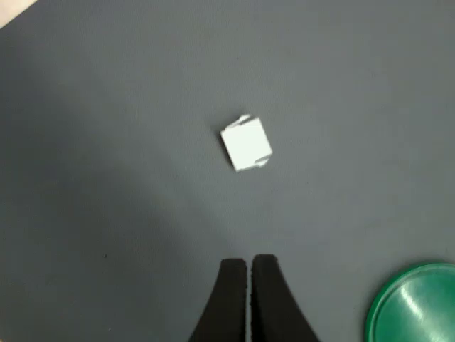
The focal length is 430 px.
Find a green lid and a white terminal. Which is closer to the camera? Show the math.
Green lid: pixel (416, 306), depth ≈ 27.7 cm
White terminal: pixel (247, 142), depth ≈ 24.7 cm
Depths: 24.7 < 27.7
Closer: white terminal
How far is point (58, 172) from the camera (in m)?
0.243
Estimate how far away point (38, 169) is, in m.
0.241
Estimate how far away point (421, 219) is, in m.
0.272
